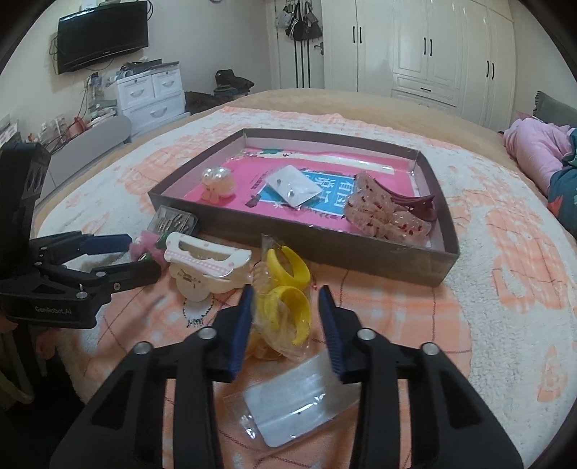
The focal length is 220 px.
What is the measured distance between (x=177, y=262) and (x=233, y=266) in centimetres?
4.1

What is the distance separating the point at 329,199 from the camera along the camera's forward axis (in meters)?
0.24

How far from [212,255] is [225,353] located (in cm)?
9.5

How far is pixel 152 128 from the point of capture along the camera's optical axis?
3.895 ft

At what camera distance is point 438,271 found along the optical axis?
5.49 inches

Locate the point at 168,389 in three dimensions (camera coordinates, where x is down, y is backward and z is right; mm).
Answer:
(93, -97, -72)

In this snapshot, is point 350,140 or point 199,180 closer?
point 199,180

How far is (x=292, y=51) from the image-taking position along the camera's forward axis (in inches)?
93.05

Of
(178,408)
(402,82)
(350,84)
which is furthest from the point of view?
(350,84)

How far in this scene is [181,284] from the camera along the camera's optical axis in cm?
15.1

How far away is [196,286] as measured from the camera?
14.6 centimetres

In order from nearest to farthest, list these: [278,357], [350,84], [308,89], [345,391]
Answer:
[345,391] < [278,357] < [308,89] < [350,84]

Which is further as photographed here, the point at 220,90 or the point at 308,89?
the point at 220,90

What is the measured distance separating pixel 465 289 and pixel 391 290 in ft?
0.24

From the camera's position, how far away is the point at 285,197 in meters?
0.23

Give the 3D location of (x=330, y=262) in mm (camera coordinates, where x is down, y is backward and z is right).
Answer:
(21, -175, 36)

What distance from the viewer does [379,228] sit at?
0.17m

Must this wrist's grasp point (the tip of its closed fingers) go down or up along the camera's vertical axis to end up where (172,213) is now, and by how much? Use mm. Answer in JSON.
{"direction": "up", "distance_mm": 59}

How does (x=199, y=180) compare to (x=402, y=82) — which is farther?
(x=402, y=82)

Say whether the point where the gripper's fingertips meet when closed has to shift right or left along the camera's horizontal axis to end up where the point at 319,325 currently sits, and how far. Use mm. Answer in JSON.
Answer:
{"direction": "right", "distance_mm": 21}

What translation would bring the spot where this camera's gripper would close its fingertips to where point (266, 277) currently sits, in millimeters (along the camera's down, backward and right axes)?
(-11, -8, -14)

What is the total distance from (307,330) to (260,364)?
3.5cm

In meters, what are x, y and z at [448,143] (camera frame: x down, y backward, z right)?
(-0.259, -0.451, 0.447)

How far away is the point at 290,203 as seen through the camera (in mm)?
228

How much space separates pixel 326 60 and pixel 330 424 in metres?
2.87

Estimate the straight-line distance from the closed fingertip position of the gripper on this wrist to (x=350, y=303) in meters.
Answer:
0.05

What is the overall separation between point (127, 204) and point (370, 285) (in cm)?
32.6
